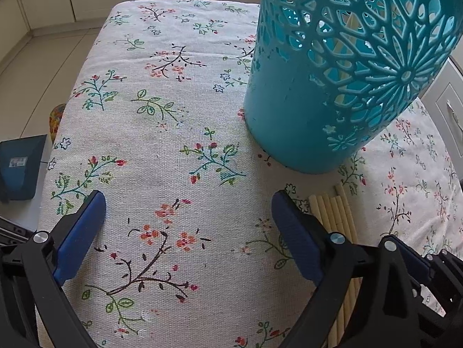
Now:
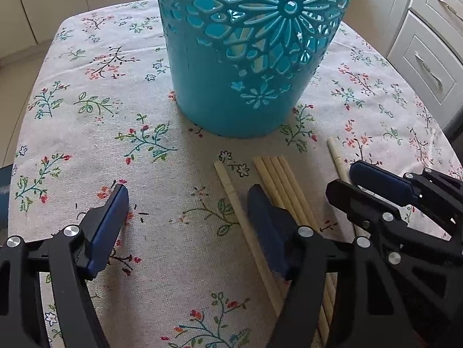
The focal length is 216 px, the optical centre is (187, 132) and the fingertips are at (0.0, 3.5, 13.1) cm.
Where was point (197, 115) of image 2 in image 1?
[271, 143]
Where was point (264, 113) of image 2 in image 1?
[334, 154]
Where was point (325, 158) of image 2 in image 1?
[369, 203]
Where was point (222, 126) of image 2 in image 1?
[293, 159]
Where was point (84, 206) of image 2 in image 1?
[139, 223]
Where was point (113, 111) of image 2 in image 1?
[177, 119]
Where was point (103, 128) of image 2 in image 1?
[166, 137]
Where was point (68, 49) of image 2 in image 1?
[124, 36]
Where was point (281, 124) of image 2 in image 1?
[340, 164]
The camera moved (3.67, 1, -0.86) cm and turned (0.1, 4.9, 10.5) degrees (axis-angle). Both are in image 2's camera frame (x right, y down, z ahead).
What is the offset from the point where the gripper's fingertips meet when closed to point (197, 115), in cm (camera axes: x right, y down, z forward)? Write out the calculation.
Match in image 1: (271, 143)
Lens distortion: too large to triangulate
Depth ≈ 14.4 cm
Right of the camera = (x − centre x) × depth / focal length = (197 − 187) × 14.4 / 216 = 0.7 cm
Down from the camera = (y − centre y) × depth / focal length = (115 − 132) × 14.4 / 216 = -1.1 cm
Offset = (right, down, depth) − fingertips = (0.7, -1.1, 14.4) − (0.0, 3.5, 13.1) = (0.7, -4.6, 1.3) cm
Would closing now pinch that exact spot? no
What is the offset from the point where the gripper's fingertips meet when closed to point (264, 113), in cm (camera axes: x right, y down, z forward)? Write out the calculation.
Match in image 1: (334, 154)
Lens distortion: too large to triangulate
Depth ≈ 12.6 cm
Right of the camera ≈ 4.7 cm
Down from the camera ≈ -1.2 cm
Offset = (right, down, depth) − fingertips = (4.7, -1.2, 12.6) − (0.0, 3.5, 13.1) = (4.7, -4.7, -0.5) cm
Would closing now pinch that exact spot? no
